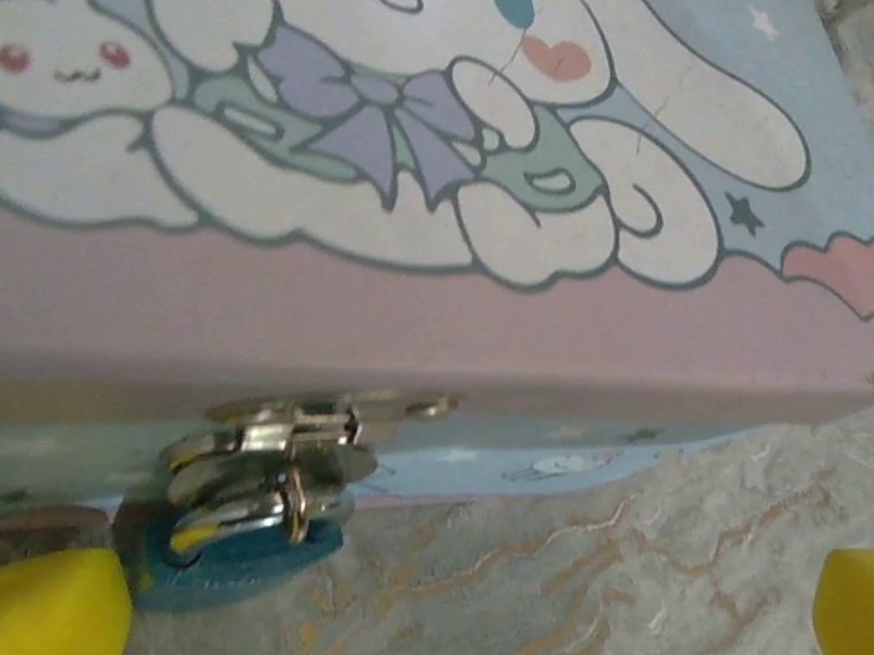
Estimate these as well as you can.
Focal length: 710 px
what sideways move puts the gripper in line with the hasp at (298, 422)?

Left by 0.6 inches.

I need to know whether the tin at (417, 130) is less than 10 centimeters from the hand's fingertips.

Yes.

